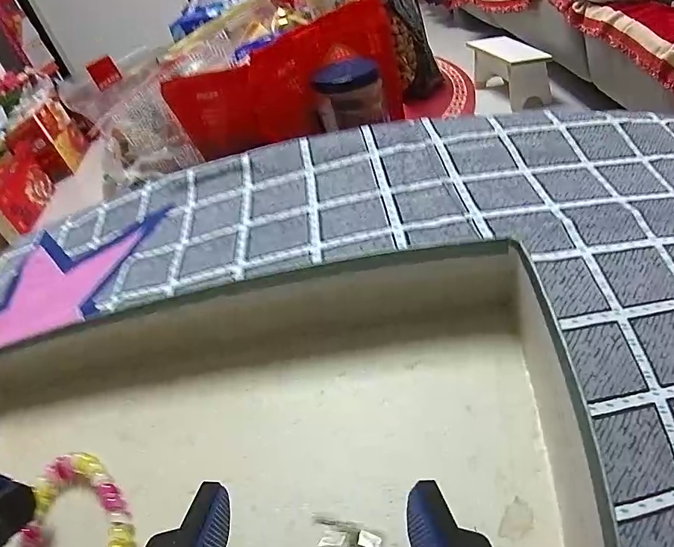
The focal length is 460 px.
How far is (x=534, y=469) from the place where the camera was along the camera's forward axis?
0.426ft

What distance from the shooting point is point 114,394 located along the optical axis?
7.64 inches

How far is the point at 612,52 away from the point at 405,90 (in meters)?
0.727

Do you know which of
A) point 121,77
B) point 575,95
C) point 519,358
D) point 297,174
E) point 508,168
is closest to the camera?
point 519,358

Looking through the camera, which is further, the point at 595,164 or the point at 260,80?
the point at 260,80

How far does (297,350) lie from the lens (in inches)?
7.26

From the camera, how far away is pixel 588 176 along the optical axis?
23.5 cm

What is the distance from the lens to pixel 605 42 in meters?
0.986

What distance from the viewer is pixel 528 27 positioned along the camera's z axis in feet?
4.672

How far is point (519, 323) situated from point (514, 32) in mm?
1886

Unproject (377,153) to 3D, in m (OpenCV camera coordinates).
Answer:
(0.026, -0.078, 0.291)

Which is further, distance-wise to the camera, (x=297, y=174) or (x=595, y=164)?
(x=297, y=174)

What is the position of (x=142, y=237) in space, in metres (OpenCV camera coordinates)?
(-0.133, -0.030, 0.300)

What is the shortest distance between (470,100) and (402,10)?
0.199 m

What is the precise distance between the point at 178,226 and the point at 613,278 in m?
0.258

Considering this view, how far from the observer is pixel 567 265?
19.1 cm

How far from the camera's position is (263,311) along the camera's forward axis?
180 millimetres

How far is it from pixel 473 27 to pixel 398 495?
264.5 cm

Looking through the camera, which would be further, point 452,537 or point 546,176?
point 546,176

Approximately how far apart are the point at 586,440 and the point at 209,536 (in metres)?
0.100

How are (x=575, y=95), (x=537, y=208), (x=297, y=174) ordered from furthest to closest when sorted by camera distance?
(x=575, y=95)
(x=297, y=174)
(x=537, y=208)

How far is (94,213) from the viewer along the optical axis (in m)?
0.348

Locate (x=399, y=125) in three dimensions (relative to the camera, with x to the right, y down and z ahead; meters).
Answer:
(0.043, -0.104, 0.307)
